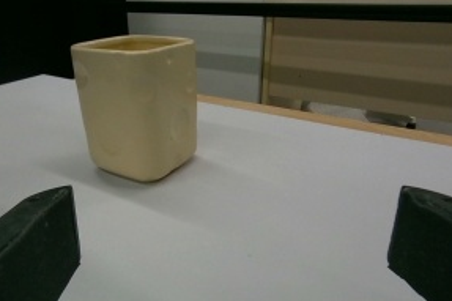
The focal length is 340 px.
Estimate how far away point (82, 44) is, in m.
0.278
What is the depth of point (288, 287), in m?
0.194
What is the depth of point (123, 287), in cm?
19.6
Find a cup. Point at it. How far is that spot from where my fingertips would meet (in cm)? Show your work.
Where the fingertips would meet: pixel (229, 197), depth ≈ 11.2 cm
Cup: pixel (134, 70), depth ≈ 24.2 cm
Ahead = object depth - fingertip depth = 24.2 - 11.2 = 13.0 cm
Right of the fingertips ≈ -5.7 cm
Down from the fingertips ≈ -8.3 cm
Straight-line distance = √(ahead² + right² + down²) = √(13.0² + (-5.7)² + (-8.3)²) = 16.4 cm
